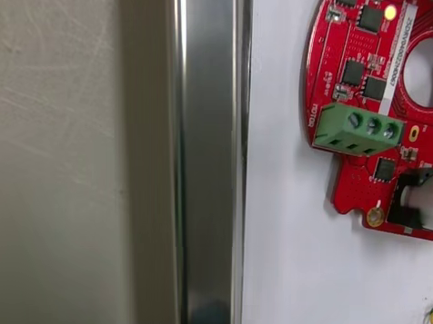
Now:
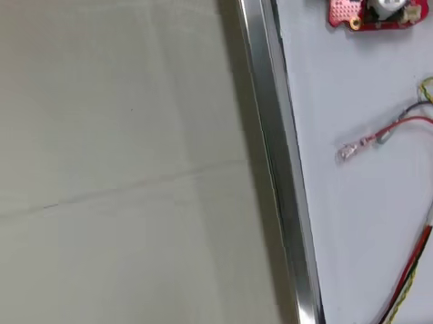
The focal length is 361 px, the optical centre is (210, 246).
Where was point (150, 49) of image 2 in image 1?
out of view
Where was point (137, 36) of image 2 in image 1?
out of view
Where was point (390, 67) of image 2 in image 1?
[401, 284]
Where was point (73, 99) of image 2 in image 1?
out of view
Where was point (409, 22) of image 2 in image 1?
out of view
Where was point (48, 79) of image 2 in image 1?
out of view
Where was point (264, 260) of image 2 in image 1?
out of view
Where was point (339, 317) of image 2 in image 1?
out of view
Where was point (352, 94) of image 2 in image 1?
[341, 321]
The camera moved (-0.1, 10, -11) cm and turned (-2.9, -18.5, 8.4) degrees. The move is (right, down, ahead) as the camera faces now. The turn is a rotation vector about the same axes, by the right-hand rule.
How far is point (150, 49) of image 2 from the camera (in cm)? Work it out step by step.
Same point in image 1: out of view, so can't triangulate
Depth by eye ≈ 19.7 cm
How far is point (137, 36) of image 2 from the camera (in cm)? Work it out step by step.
Same point in image 1: out of view, so can't triangulate
Depth by eye ≈ 19.5 cm
